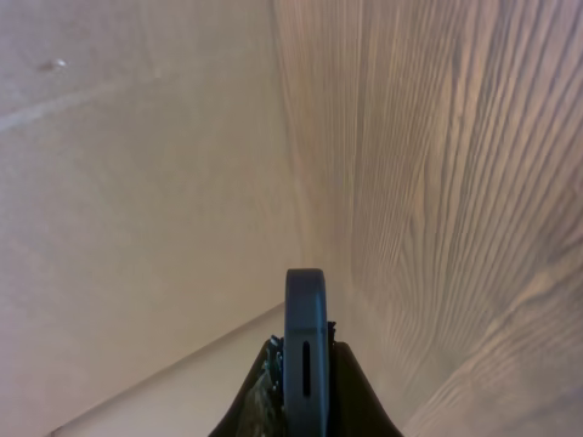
<question>Based on this photo, what's the distance between the point at <576, 196> and the point at <493, 410> (millimeters)?</question>
<answer>approximately 315 mm</answer>
<question>Based on this photo, what's the distance between the point at <57, 20> and the point at <207, 166> (millimeters)?</question>
<answer>approximately 241 mm</answer>
<question>Based on this photo, what's the distance between the point at <520, 130> and the point at <275, 410> (millimeters)?</question>
<answer>approximately 229 mm</answer>
<question>Is the point at <207, 166> more remote from the camera than the point at <520, 130>?</question>
<answer>yes</answer>
